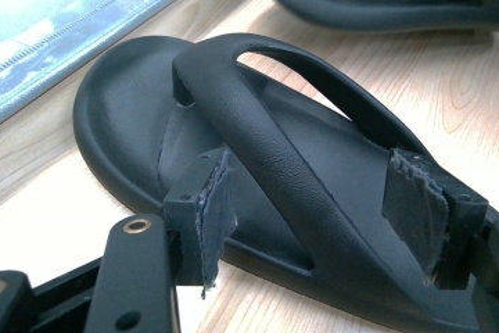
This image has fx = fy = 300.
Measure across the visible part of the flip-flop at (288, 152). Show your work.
Real span ≈ 11.7 cm
Opposite edges: (262, 276), (310, 54)
Span in the image = sqrt((310 - 262)^2 + (276 - 54)^2) = 227 px
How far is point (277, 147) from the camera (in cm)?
13.3
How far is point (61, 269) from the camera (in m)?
0.15
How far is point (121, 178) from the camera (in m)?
0.15
